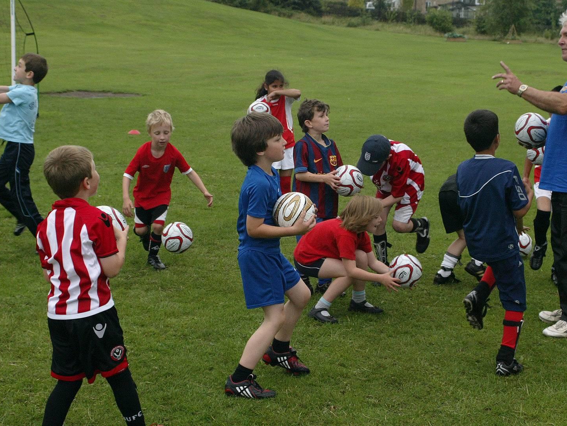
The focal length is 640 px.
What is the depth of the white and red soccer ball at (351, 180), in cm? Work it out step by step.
Edge pixels: (350, 164), (350, 196)
True span ≈ 30.9 cm
Span in the image = 196 - 164 = 32 px
Depth = focal length · true span / span in the image = 640 · 30.9 / 32 = 618.0 cm
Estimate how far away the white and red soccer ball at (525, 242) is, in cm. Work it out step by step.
Edge pixels: (524, 232), (526, 255)
True span ≈ 25.8 cm
Span in the image = √((526 - 524)² + (255 - 232)²) = 23 px
Depth = focal length · true span / span in the image = 640 · 25.8 / 23 = 717.9 cm
